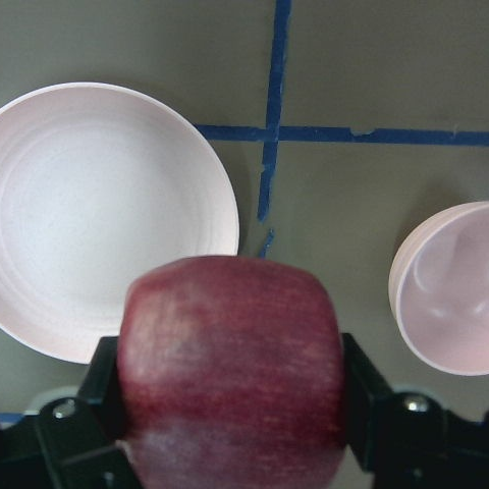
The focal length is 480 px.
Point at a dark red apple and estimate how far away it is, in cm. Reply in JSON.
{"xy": [230, 357], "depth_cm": 12.3}
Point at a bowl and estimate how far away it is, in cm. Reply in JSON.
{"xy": [86, 185], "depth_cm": 33.5}
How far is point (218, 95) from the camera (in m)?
0.321
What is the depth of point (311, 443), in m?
0.122
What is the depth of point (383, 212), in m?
0.348
